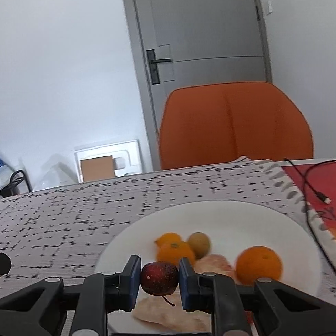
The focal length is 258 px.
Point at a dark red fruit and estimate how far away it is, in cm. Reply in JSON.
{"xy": [158, 277], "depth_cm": 11.5}
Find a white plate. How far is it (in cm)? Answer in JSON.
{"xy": [296, 234], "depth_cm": 22.6}
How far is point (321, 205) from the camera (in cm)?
32.9
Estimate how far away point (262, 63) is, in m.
1.443
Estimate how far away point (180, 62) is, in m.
1.472
